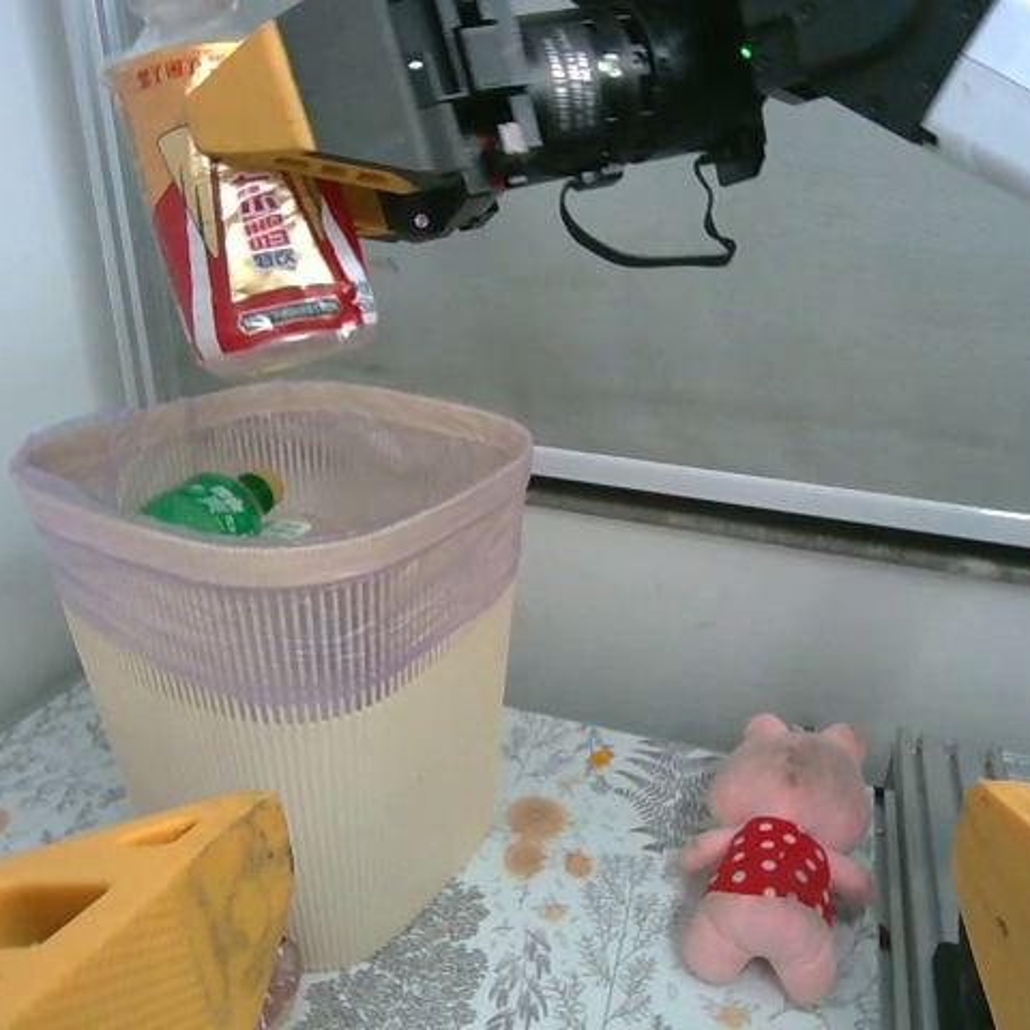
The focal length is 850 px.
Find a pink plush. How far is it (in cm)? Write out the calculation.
Position in the image: (788, 795)
Edge pixels: (702, 833), (870, 876)
Size in the image = sqrt((870 - 702)^2 + (876 - 833)^2) = 173 px
True size ≈ 11.5 cm
Distance = focal length * true size / size in the image = 850 * 11.5 / 173 = 56.5 cm
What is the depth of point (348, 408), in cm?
61.6
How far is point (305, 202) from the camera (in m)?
0.26
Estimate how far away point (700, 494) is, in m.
0.76
